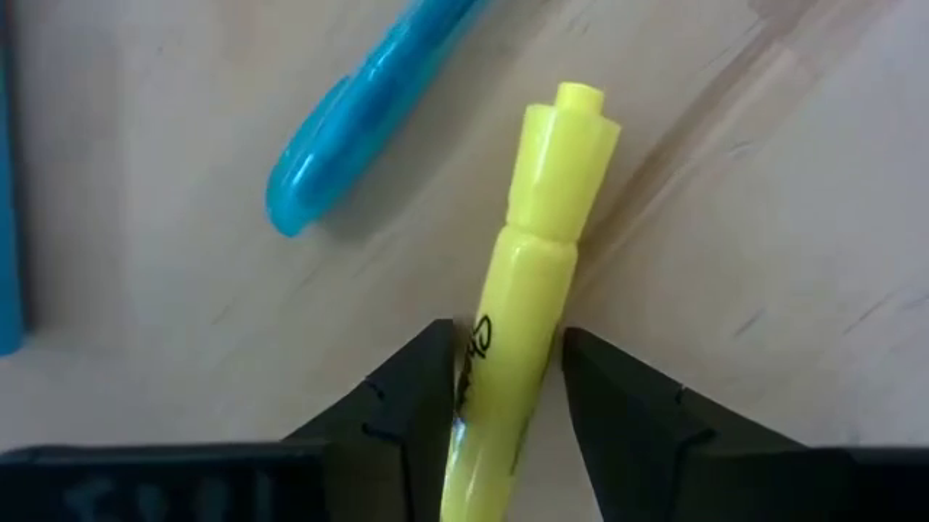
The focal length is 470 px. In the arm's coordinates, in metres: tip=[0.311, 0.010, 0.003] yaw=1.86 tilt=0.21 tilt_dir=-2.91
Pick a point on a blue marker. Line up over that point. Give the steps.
Blue marker: at (349, 131)
Spot straight below the gripper: (512, 347)
Error right in the picture: about -0.032 m
Error up in the picture: about 0.046 m
Picture right, in the arm's axes = (cos(yaw), sin(yaw)) = (cos(1.86), sin(1.86)) = (-0.285, 0.958)
Picture up, in the arm's axes = (-sin(yaw), cos(yaw)) = (-0.958, -0.285)
Move = error right * picture right + error up * picture up = -0.032 * (-0.285, 0.958) + 0.046 * (-0.958, -0.285) = (-0.035, -0.044) m
Goal = tip + move = (0.311, 0.010) + (-0.035, -0.044) = (0.276, -0.034) m
Length of the move = sqrt((-0.035)^2 + (-0.044)^2) = 0.056 m
Lined up to begin with (within 0.02 m)? 0.056 >= 0.02, so no
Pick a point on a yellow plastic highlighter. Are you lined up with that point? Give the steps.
Yellow plastic highlighter: at (530, 276)
Spot straight below the gripper: (512, 347)
Error right in the picture: about 0.000 m
Error up in the picture: about 0.021 m
Picture right, in the arm's axes = (cos(yaw), sin(yaw)) = (cos(1.86), sin(1.86)) = (-0.285, 0.958)
Picture up, in the arm's axes = (-sin(yaw), cos(yaw)) = (-0.958, -0.285)
Move = error right * picture right + error up * picture up = 0.000 * (-0.285, 0.958) + 0.021 * (-0.958, -0.285) = (-0.020, -0.006) m
Goal = tip + move = (0.311, 0.010) + (-0.020, -0.006) = (0.291, 0.004) m
Length of the move = sqrt((-0.020)^2 + (-0.006)^2) = 0.021 m
Lined up (within 0.02 m)? 0.021 >= 0.02, so no
